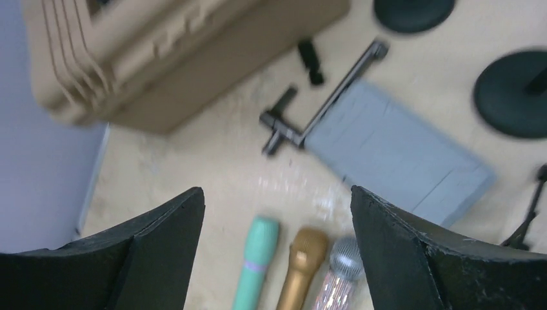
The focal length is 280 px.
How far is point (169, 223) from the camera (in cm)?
10.5
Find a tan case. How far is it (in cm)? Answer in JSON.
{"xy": [135, 61], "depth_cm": 32.8}
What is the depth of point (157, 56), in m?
0.33
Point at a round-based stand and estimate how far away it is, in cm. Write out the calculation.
Location: (509, 93)
Edge pixels: (510, 54), (510, 135)
Size in pixels = 135 - 54 = 81 px
Actual size ≈ 9.8 cm
Distance = focal length × actual size / size in pixels = 280 × 9.8 / 81 = 33.9 cm
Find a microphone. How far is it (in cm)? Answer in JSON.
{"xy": [260, 243], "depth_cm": 38.1}
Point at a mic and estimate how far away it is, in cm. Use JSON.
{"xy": [310, 243], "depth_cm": 35.4}
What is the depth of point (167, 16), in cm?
31.0
